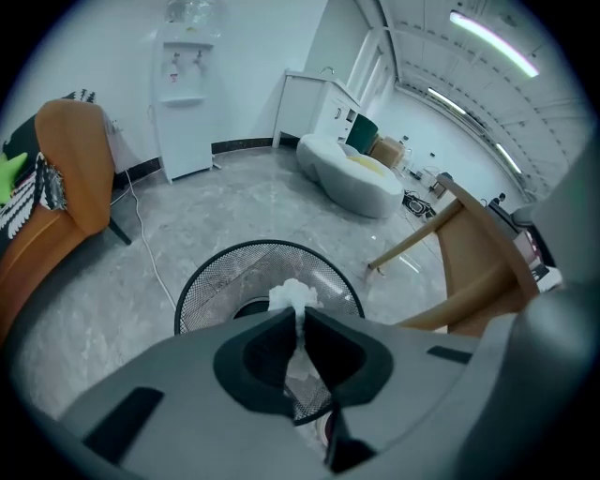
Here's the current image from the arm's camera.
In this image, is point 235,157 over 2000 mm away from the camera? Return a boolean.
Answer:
false
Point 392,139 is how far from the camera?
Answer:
That's 2717 mm.
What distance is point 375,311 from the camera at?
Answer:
Somewhere near 459 mm.
